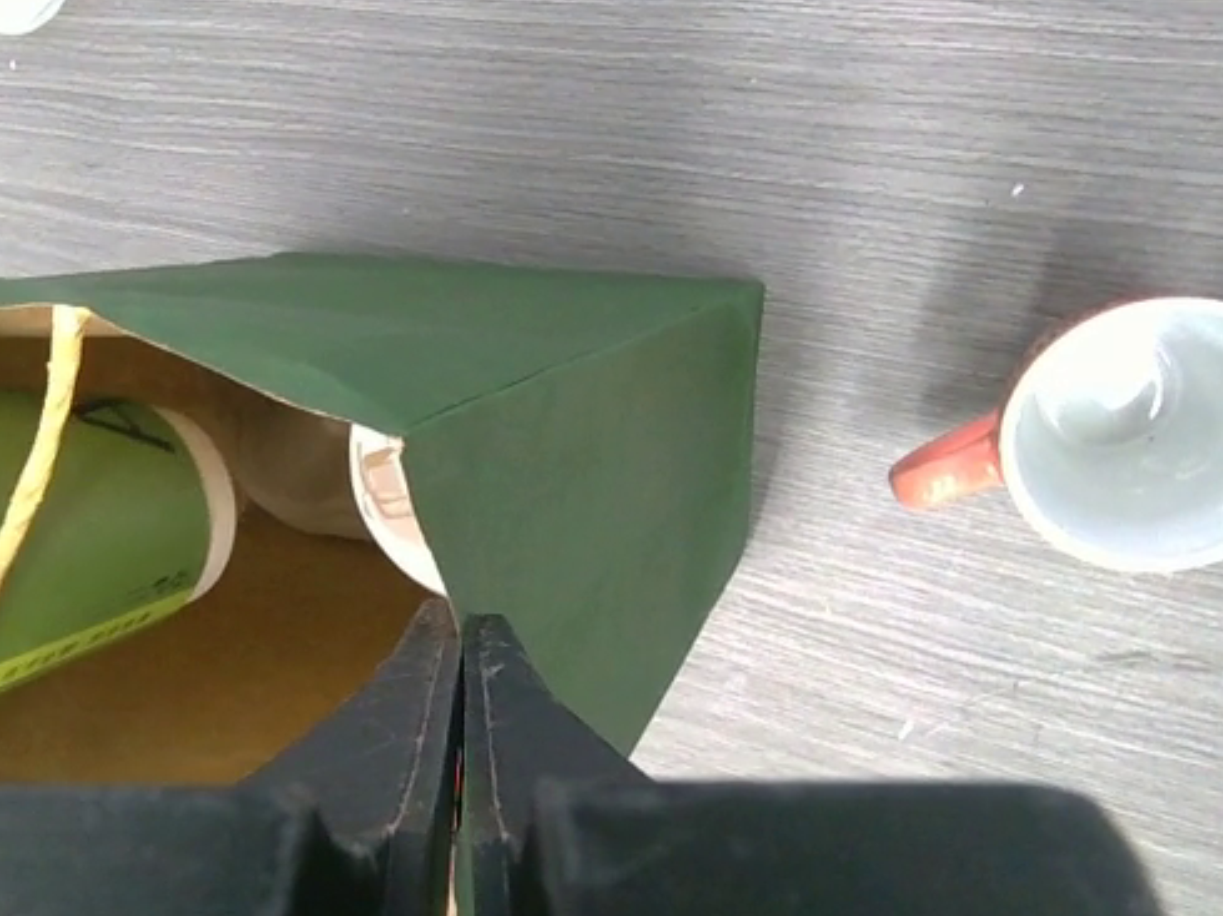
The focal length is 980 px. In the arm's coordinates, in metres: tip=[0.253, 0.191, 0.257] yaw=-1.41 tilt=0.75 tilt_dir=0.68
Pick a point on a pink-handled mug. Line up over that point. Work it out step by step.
Pink-handled mug: at (1126, 440)
Spot straight below the gripper: (562, 563)
Gap right in the image ≈ 0.117 m
Gap up in the image ≈ 0.008 m
Image right, in the arm's axes = (cos(yaw), sin(yaw)) = (cos(-1.41), sin(-1.41)) = (0.160, -0.987)
Image up, in the arm's axes = (-sin(yaw), cos(yaw)) = (0.987, 0.160)
Move = gap right × image right + gap up × image up = 0.117 × (0.160, -0.987) + 0.008 × (0.987, 0.160) = (0.027, -0.114) m
New position = tip + move = (0.253, 0.191) + (0.027, -0.114) = (0.280, 0.077) m
Distance to move = √(0.027² + (-0.114)²) = 0.117 m
Lined up before moving (within 0.02 m)? 0.117 ≥ 0.02, so no
